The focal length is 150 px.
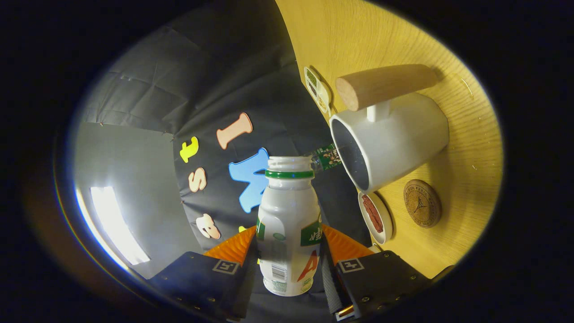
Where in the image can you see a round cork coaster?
[422,203]

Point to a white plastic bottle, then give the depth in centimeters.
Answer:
[289,224], 9.2 centimeters

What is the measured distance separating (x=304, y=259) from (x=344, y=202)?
66.4 cm

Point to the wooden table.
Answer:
(466, 148)

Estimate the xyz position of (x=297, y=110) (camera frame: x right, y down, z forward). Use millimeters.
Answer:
(35, -386, 815)

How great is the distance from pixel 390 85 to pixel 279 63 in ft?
3.356

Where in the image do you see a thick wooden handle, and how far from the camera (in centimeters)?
[385,85], 5.8 centimeters

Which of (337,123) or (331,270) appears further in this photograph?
(337,123)

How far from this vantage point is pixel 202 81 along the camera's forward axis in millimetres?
711

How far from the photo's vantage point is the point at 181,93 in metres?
0.707

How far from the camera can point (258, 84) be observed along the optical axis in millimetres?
872

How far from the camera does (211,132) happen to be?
0.967m

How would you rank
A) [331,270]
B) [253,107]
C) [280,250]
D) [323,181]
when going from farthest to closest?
1. [253,107]
2. [323,181]
3. [280,250]
4. [331,270]

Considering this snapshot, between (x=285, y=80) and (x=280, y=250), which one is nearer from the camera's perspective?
(x=280, y=250)

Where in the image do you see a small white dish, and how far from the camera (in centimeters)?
[375,218], 38.0 centimeters

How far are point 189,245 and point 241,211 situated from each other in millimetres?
900

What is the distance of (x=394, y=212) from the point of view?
0.282 m

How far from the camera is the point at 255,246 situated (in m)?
0.104

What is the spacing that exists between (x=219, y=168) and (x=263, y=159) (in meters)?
0.342

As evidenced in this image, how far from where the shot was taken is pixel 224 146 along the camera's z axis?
916 millimetres

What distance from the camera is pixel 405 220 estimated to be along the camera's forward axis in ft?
0.765

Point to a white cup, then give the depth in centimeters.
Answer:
(394,139), 9.2 centimeters

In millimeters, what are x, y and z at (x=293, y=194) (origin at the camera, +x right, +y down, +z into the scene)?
(1, 22, 98)
